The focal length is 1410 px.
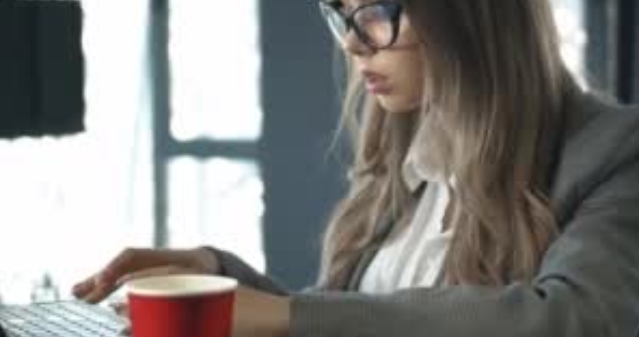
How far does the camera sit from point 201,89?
557 centimetres

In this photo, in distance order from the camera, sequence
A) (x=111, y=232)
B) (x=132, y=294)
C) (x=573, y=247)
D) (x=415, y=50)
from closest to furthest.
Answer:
(x=132, y=294) < (x=573, y=247) < (x=415, y=50) < (x=111, y=232)

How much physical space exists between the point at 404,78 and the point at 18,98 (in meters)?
3.07

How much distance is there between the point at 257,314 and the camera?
1185 mm

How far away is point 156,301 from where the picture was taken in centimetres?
98

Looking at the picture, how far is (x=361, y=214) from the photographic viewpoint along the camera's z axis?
1735 millimetres

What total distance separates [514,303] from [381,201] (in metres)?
0.56

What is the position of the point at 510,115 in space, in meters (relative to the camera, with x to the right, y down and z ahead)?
(0.20, -0.05, 1.46)

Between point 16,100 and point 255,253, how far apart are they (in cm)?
146

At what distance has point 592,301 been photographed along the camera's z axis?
3.91 feet

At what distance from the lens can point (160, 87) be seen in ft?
18.3

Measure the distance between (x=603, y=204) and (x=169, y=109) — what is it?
14.3ft

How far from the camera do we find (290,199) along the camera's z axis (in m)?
4.16

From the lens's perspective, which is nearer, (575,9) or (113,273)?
(113,273)

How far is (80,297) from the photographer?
54.1 inches

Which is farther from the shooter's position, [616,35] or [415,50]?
[616,35]

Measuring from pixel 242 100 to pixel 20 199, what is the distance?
1.01 meters

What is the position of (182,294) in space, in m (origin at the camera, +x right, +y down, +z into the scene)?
(-0.10, 0.09, 0.98)

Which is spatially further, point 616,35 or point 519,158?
point 616,35

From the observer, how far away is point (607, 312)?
3.89 ft

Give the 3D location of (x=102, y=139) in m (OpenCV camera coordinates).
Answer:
(-0.89, -0.12, 5.80)

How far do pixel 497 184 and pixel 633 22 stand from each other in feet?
9.86

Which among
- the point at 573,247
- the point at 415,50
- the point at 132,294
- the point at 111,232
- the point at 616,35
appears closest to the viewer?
the point at 132,294
